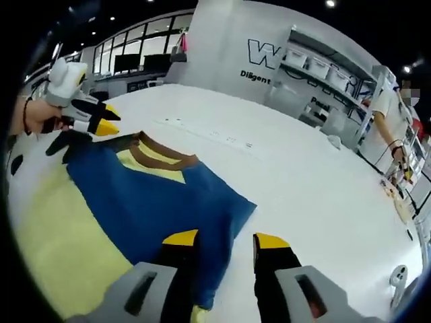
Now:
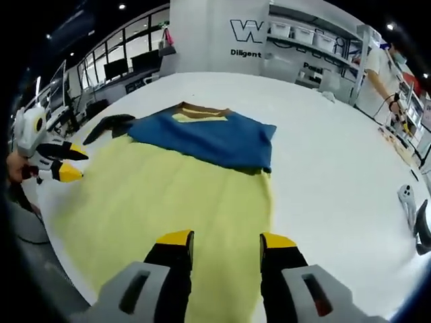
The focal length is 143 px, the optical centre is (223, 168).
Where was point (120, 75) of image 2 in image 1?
[128, 71]
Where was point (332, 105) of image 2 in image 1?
[336, 152]
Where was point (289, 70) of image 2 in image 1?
[296, 103]
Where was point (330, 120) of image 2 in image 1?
[335, 182]
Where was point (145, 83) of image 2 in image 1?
[148, 86]
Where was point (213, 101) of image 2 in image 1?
[185, 134]
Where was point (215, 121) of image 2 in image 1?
[164, 179]
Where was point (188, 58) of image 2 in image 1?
[196, 71]
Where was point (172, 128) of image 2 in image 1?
[107, 176]
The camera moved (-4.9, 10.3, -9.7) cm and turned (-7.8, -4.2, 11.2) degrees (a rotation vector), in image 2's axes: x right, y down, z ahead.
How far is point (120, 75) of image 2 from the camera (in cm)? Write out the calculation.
Match in image 1: (128, 71)
Lens distortion: too large to triangulate
Estimated depth ≈ 177.0 cm
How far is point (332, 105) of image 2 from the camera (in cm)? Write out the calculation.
Match in image 1: (336, 152)
Lens distortion: too large to triangulate
Estimated depth ≈ 52.9 cm
